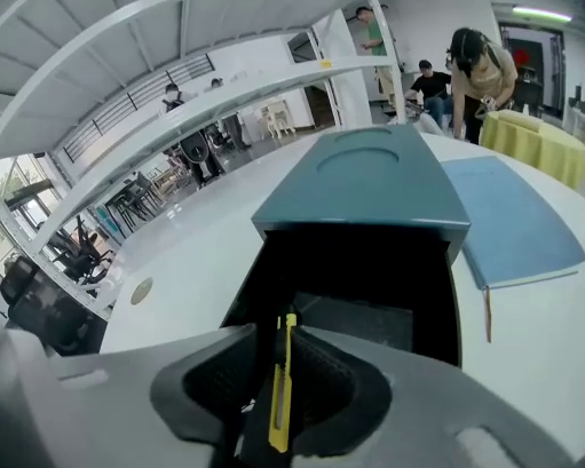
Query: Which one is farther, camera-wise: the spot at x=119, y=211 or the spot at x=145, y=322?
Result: The spot at x=119, y=211
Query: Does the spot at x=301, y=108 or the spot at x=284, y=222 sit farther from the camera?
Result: The spot at x=301, y=108
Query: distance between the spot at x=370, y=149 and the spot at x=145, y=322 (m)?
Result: About 0.366 meters
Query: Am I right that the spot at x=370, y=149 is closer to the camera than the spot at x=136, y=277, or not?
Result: Yes
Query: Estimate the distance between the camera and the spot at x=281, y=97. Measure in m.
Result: About 2.943 meters
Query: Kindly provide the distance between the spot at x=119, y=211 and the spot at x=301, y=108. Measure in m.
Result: About 3.940 meters
